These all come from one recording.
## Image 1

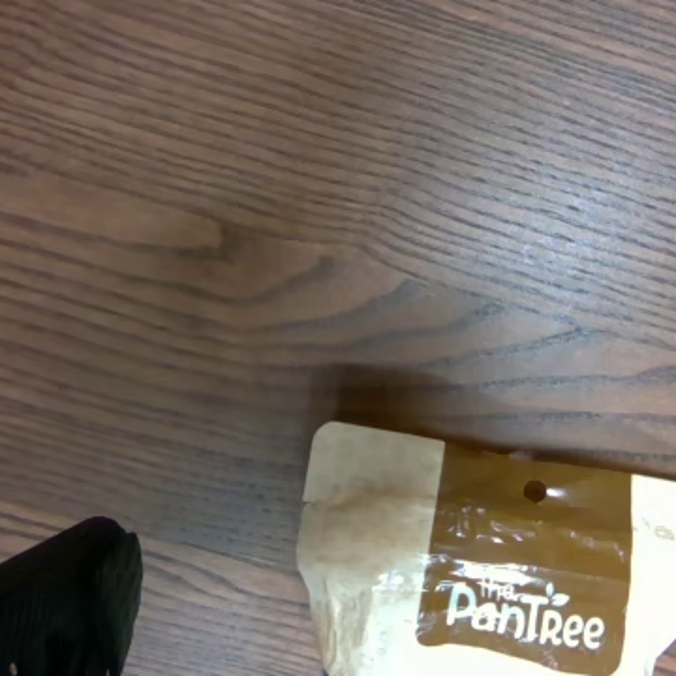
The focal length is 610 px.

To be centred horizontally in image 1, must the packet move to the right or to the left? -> left
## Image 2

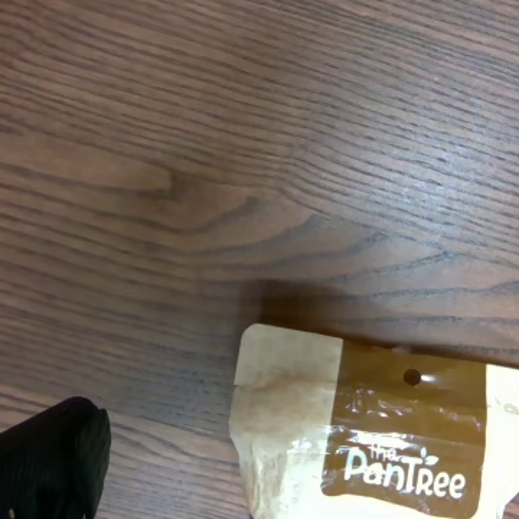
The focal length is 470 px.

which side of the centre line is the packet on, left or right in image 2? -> right
